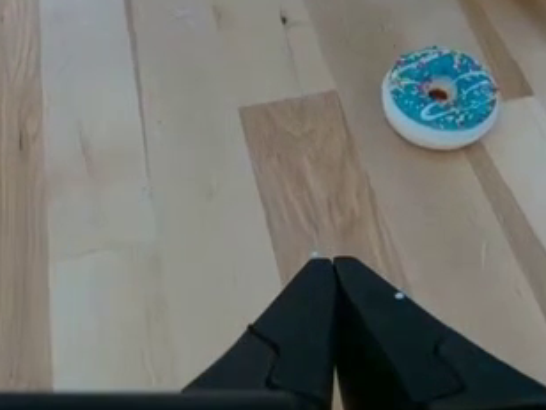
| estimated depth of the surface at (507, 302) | 8.4 inches |
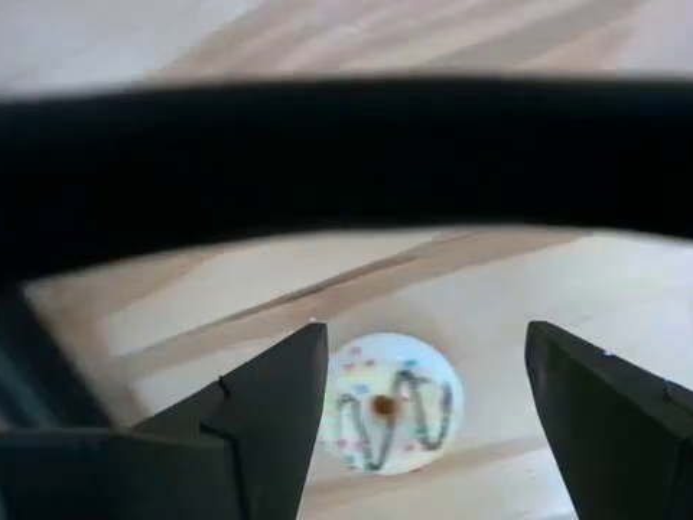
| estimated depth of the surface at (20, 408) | 7.5 inches |
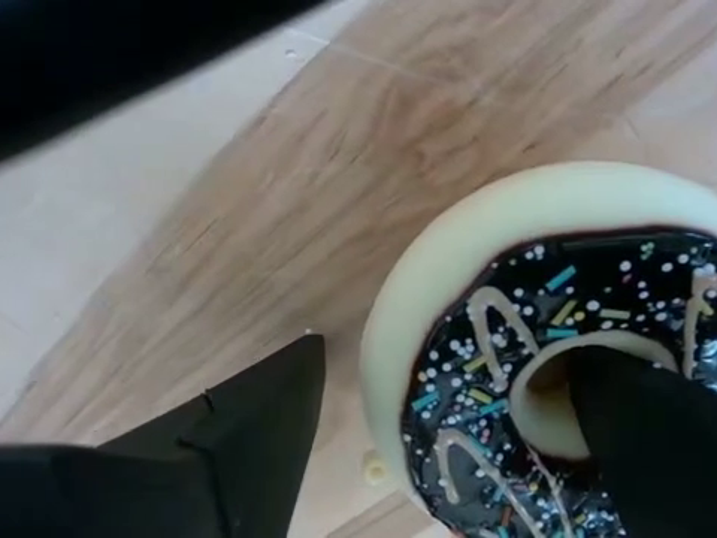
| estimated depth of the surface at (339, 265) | 4.1 inches |
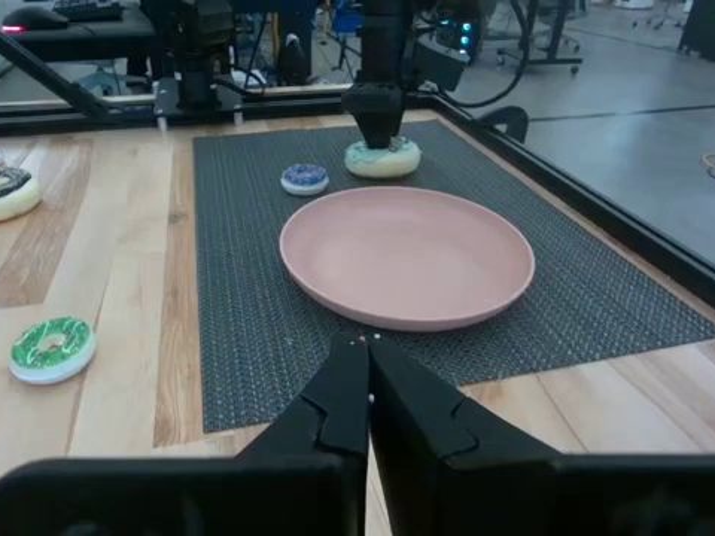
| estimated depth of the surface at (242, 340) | 12.7 inches |
